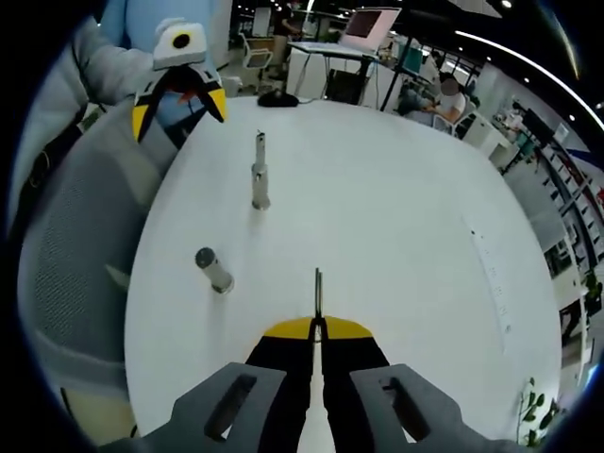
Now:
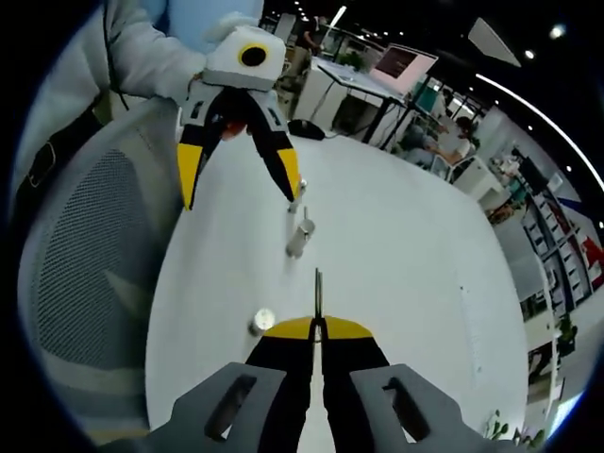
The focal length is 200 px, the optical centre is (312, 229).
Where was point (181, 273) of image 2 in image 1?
[158, 244]
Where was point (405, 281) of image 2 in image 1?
[401, 227]
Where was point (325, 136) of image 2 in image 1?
[299, 102]
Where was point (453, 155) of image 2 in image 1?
[451, 112]
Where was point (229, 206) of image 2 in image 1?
[202, 178]
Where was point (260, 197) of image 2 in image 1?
[231, 165]
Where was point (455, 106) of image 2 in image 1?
[448, 68]
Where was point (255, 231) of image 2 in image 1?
[225, 195]
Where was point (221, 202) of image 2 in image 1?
[195, 177]
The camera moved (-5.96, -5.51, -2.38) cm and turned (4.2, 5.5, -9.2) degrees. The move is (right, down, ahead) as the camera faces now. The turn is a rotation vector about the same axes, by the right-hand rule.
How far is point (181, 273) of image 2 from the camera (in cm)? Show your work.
In image 1: (158, 244)
Lens distortion: too large to triangulate
Estimated depth: about 20.8 cm
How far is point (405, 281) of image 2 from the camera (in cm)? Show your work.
In image 1: (401, 227)
Lens distortion: too large to triangulate
Estimated depth: about 32.1 cm
